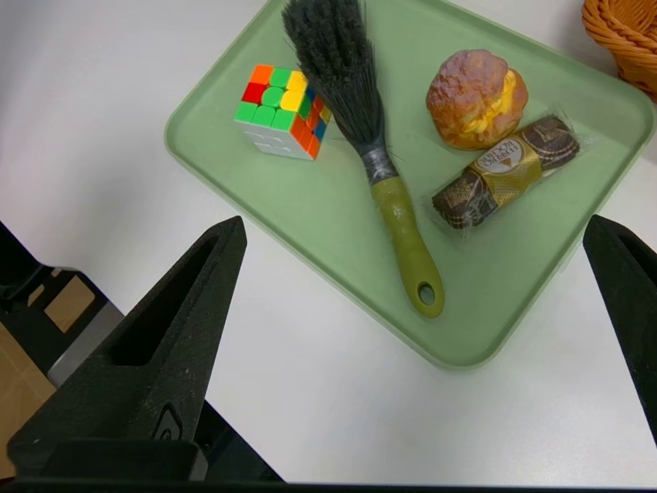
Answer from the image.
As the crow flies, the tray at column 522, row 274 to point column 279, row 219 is 211 mm.
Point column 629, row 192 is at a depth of 316 mm.
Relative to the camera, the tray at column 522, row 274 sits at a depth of 323 mm.
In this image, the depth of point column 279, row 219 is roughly 403 mm.
